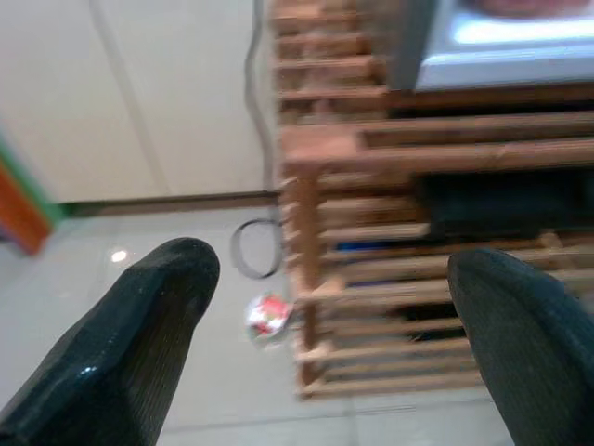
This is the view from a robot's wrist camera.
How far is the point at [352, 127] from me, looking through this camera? 26.8 cm.
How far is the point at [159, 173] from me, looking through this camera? 91.6 cm.
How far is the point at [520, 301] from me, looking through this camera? 7.0 cm.
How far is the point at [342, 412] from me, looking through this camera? 75.7 cm.
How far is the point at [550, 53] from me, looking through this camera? 27.0 cm.
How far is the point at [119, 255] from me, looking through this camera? 93.9 cm.
